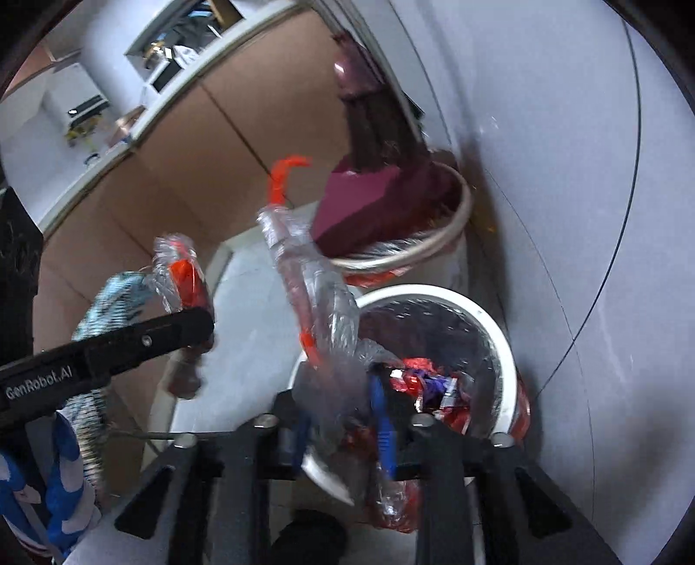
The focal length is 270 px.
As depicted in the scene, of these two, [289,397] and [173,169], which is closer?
[289,397]

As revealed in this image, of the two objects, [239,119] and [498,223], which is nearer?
[498,223]

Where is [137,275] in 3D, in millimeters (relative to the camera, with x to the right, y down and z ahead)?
(-335, -44, 339)

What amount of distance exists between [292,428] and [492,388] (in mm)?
219

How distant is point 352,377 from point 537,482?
8.9cm

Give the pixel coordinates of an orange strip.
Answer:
(304, 278)

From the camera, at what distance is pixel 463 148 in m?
0.417

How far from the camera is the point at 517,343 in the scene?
0.390 meters

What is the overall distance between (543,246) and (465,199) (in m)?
0.172

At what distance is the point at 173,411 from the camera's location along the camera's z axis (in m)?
0.800

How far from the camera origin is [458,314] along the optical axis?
0.277m

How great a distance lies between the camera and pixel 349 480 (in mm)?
232

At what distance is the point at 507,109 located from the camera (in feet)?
0.511

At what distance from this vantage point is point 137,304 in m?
0.308

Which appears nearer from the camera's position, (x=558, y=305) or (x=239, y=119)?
(x=558, y=305)

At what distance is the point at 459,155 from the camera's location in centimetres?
47.8

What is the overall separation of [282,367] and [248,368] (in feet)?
0.443

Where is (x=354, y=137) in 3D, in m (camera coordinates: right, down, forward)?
(0.011, -0.173, 0.242)
